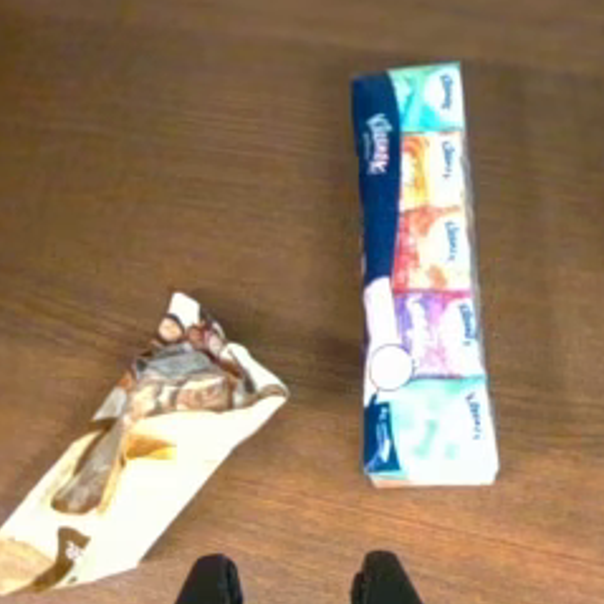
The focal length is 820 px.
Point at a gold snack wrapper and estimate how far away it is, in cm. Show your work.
Position in the image: (195, 398)
Endpoints: (30, 590), (232, 344)
Span in the image = √((232 - 30)² + (590 - 344)²) = 318 px
Real span ≈ 18.0 cm
Distance = focal length × real span / span in the image = 820 × 18.0 / 318 = 46.4 cm
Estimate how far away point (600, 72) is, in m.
0.585
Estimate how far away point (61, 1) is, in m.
0.677
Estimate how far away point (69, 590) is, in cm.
50.4
